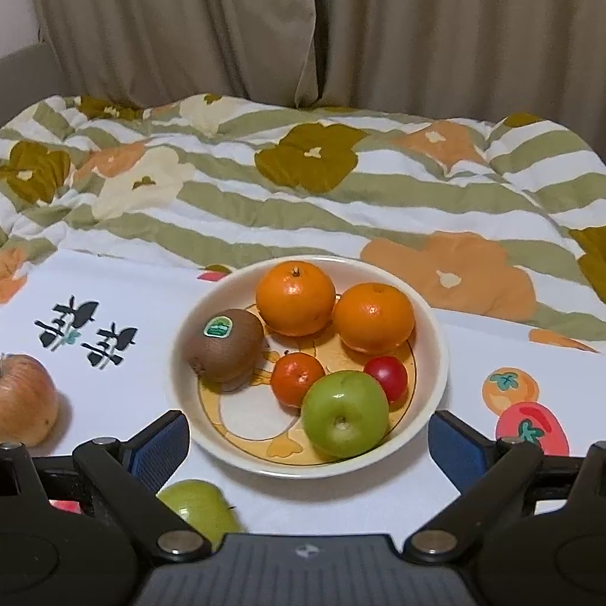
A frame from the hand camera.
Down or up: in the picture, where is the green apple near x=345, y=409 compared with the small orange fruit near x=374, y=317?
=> down
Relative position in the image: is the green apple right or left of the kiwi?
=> right
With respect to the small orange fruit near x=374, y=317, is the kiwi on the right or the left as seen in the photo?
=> left
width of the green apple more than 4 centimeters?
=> yes
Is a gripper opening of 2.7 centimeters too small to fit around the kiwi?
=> yes
